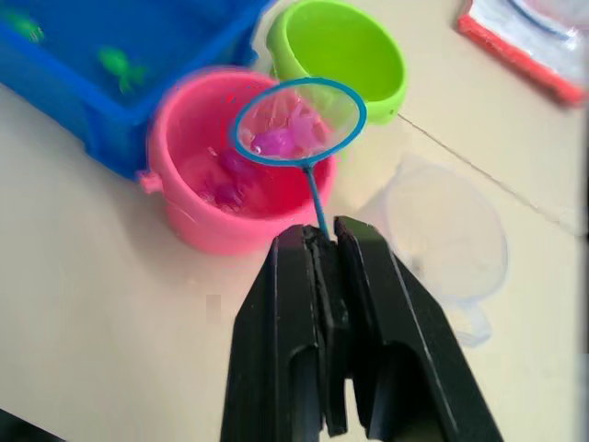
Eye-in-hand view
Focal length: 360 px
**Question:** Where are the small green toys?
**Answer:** The small green toys are in the blue bin.

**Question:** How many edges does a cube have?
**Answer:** 12 edges

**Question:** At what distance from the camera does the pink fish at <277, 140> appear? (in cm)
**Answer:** It's about 19.1cm away.

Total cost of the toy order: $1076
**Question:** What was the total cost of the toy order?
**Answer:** The total cost of the toy order was $1076.

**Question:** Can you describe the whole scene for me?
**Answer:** A black gripper holds a small blue-rimmed net with purple-pink items in it above a pink bucket. Around it on a pale surface are a blue bin with green toys, a lime green bucket and a clear plastic jug. A partly visible item with a red edge lies in the top right.

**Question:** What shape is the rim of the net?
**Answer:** The rim of the net is round.

